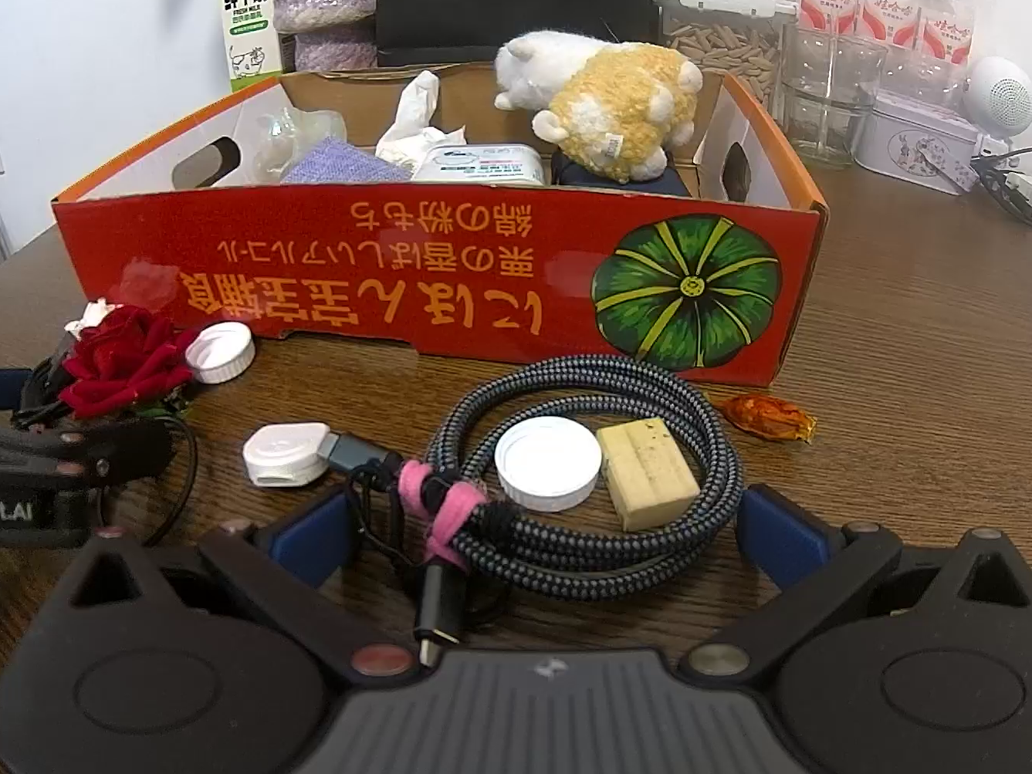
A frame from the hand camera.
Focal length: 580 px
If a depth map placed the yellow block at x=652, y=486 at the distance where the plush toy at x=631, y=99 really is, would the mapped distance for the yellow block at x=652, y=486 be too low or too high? Too high
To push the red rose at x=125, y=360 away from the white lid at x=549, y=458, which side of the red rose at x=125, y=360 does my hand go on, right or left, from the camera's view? Right
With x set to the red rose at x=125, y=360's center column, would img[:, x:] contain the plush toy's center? Yes
